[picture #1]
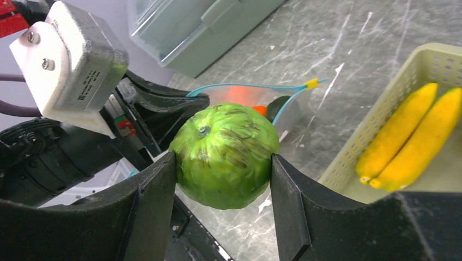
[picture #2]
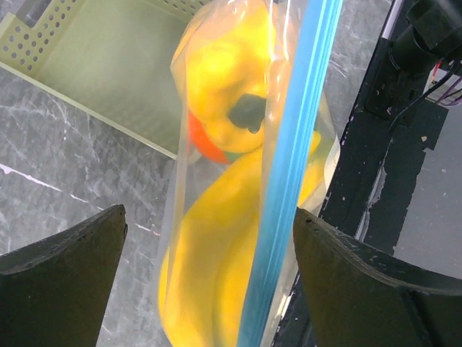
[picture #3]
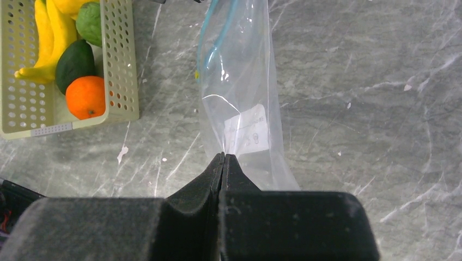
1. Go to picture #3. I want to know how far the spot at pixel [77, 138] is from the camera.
roughly 437 mm
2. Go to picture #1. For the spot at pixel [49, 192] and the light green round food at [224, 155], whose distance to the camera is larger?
the spot at pixel [49, 192]
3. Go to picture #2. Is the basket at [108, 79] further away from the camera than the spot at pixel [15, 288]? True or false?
true
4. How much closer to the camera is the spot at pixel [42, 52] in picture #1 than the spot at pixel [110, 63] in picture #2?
348 mm
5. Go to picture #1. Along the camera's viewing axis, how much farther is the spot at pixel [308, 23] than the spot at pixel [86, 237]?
roughly 470 mm
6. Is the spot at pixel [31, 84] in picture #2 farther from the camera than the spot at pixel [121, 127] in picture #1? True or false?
true
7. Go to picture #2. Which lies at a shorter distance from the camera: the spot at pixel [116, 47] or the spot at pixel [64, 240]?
the spot at pixel [64, 240]
